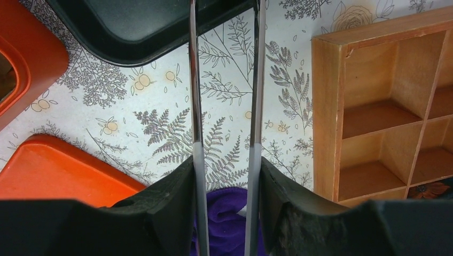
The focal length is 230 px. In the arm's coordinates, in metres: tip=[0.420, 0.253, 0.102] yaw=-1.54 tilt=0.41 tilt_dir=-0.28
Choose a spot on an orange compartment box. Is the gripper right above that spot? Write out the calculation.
Orange compartment box: at (32, 48)
Where the gripper would land: (216, 104)
Offset right in the picture ~ -0.127 m
Offset up in the picture ~ 0.064 m
Picture right, in the arm's axes = (cos(yaw), sin(yaw)) = (cos(-1.54), sin(-1.54)) = (0.031, -1.000)
Picture up, in the arm's axes = (-sin(yaw), cos(yaw)) = (1.000, 0.031)
Move = offset right * picture right + offset up * picture up = -0.127 * (0.031, -1.000) + 0.064 * (1.000, 0.031) = (0.060, 0.129) m
Target = tip + move = (0.420, 0.253) + (0.060, 0.129) = (0.480, 0.382) m
Length of the move = sqrt(0.060**2 + 0.129**2) = 0.142 m
Lined up (within 0.02 m)? 0.142 >= 0.02, so no
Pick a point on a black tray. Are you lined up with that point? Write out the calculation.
Black tray: at (129, 30)
Where the gripper would land: (216, 104)
Offset right in the picture ~ -0.070 m
Offset up in the picture ~ 0.071 m
Picture right, in the arm's axes = (cos(yaw), sin(yaw)) = (cos(-1.54), sin(-1.54)) = (0.031, -1.000)
Picture up, in the arm's axes = (-sin(yaw), cos(yaw)) = (1.000, 0.031)
Move = offset right * picture right + offset up * picture up = -0.070 * (0.031, -1.000) + 0.071 * (1.000, 0.031) = (0.069, 0.072) m
Target = tip + move = (0.420, 0.253) + (0.069, 0.072) = (0.489, 0.325) m
Length of the move = sqrt(0.069**2 + 0.072**2) = 0.100 m
Lined up (within 0.02 m)? 0.100 >= 0.02, so no
